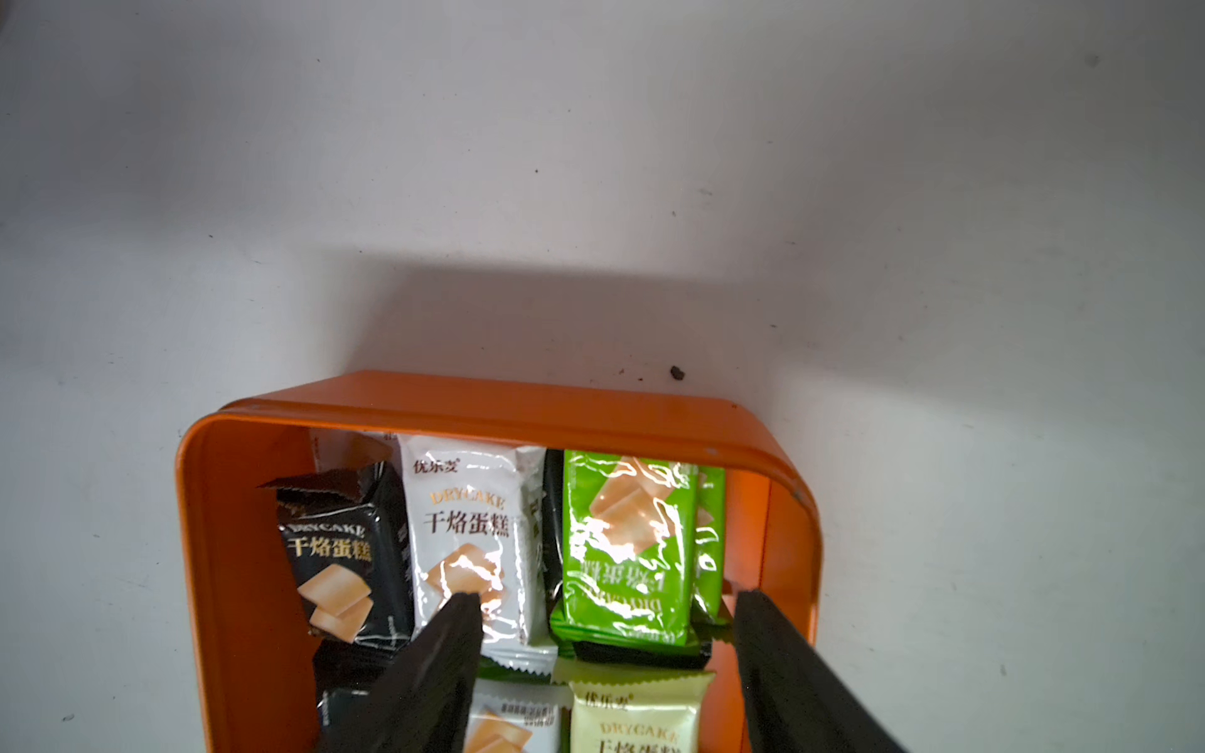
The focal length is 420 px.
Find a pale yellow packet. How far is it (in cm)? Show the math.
Pixel: (637, 712)
Endpoints: (572, 710), (700, 710)
Span in the image = 700 − 572 = 128 px
Physical span ≈ 4.3 cm
Distance from the camera = focal length × physical span ÷ span in the image = 420 × 4.3 ÷ 128 = 14.1 cm
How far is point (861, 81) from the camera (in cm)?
13.5
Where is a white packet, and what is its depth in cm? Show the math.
Pixel: (474, 484)
Endpoints: (411, 558), (540, 551)
Span in the image = √((540 − 411)² + (558 − 551)²) = 129 px
Physical span ≈ 4.4 cm
Distance from the camera = focal length × physical span ÷ span in the image = 420 × 4.4 ÷ 129 = 14.3 cm
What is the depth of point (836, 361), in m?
0.149
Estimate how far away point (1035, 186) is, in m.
0.133
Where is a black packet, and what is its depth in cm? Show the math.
Pixel: (341, 511)
Endpoints: (329, 471), (356, 644)
Span in the image = √((356 − 329)² + (644 − 471)²) = 175 px
Physical span ≈ 6.1 cm
Distance from the camera = focal length × physical span ÷ span in the image = 420 × 6.1 ÷ 175 = 14.6 cm
